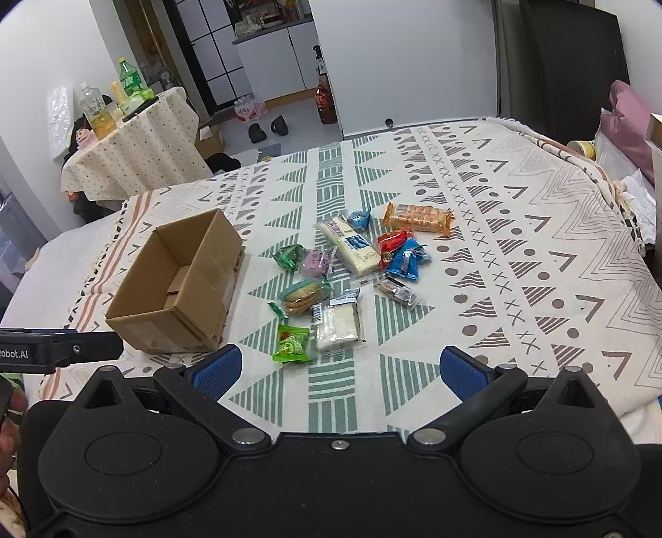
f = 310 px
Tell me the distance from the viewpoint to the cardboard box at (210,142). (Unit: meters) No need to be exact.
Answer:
1.91 meters.
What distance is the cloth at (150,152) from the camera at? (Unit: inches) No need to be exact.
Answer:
33 inches.
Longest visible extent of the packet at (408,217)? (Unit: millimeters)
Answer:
101 millimeters.
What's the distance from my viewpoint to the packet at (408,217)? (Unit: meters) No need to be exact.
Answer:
0.44 meters.
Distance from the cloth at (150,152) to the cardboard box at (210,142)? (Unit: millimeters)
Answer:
1223 millimeters.
